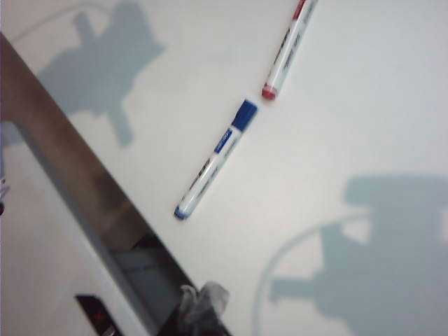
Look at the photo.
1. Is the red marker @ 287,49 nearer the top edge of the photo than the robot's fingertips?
Yes.
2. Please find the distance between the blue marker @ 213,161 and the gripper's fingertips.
24.6 centimeters.
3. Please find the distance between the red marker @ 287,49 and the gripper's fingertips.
28.9 centimeters.
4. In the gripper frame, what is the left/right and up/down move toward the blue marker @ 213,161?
1.1 centimeters to the left, 9.0 centimeters down.
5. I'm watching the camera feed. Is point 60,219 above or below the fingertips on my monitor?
Above.
